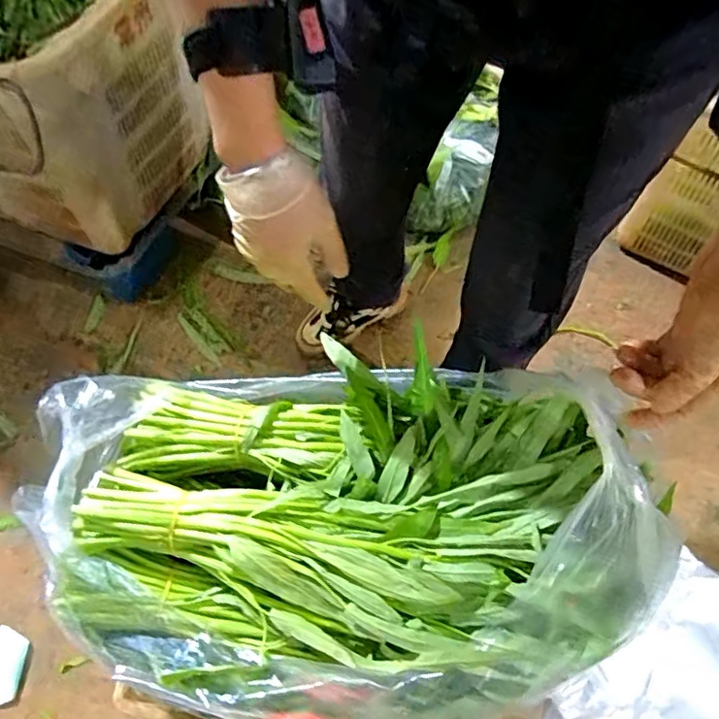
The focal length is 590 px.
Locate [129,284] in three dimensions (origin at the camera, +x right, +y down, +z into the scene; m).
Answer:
(-0.428, -0.123, 1.154)

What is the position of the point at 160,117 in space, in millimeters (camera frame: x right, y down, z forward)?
(-333, -388, 1096)

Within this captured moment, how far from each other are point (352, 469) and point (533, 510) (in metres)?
0.173

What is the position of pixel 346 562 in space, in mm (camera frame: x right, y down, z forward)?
(-10, 180, 487)

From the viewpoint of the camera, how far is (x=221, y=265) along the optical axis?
129.9cm

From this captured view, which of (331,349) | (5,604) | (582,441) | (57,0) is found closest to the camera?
(582,441)

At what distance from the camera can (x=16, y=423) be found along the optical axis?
110.0 centimetres

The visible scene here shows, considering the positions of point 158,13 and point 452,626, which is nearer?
point 452,626

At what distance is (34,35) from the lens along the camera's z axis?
113.0cm

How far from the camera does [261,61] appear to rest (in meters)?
0.437

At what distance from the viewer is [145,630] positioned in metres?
0.508

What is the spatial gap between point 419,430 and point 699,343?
0.254 m

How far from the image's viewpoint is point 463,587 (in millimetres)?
481

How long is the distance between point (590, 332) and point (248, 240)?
2.930 ft

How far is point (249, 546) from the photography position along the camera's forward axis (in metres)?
0.496

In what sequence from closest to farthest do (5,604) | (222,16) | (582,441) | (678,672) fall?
(222,16)
(582,441)
(678,672)
(5,604)

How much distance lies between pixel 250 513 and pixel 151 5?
0.842 m

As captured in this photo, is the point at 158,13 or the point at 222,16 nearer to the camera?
the point at 222,16

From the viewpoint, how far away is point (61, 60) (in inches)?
34.06

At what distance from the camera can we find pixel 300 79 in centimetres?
45.1

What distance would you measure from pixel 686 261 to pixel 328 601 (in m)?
0.980

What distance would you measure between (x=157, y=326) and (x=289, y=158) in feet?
2.777

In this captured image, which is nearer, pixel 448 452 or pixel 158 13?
pixel 448 452
